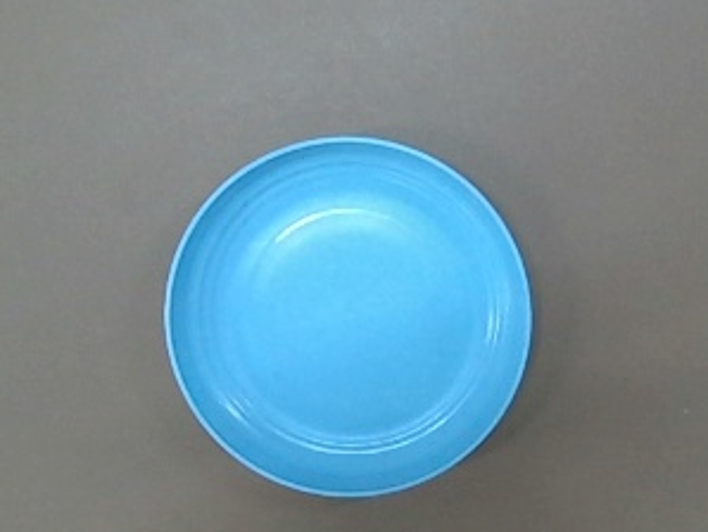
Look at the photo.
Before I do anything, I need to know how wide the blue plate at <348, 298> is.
about 0.199 metres
